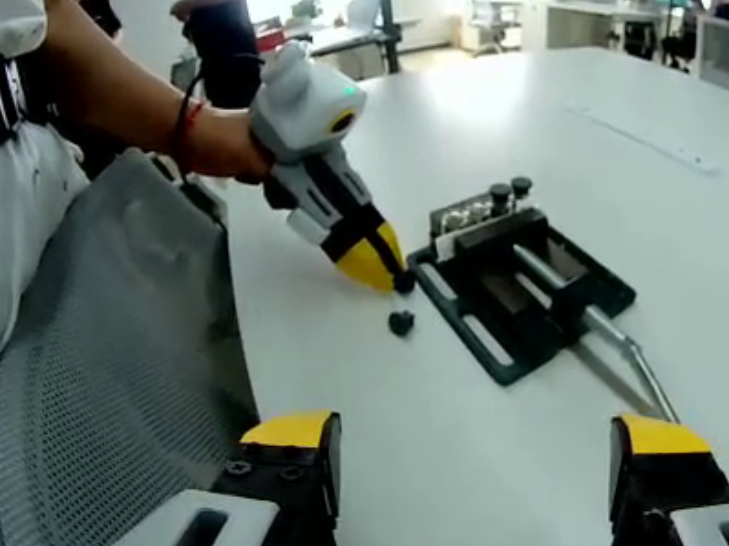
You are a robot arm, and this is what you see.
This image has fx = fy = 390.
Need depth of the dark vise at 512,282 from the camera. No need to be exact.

27 cm.

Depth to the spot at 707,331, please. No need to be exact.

21 cm.

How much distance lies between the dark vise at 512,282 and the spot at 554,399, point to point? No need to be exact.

9 cm.

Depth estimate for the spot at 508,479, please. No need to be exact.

19 cm.

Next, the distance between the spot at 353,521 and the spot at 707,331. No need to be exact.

29 cm.

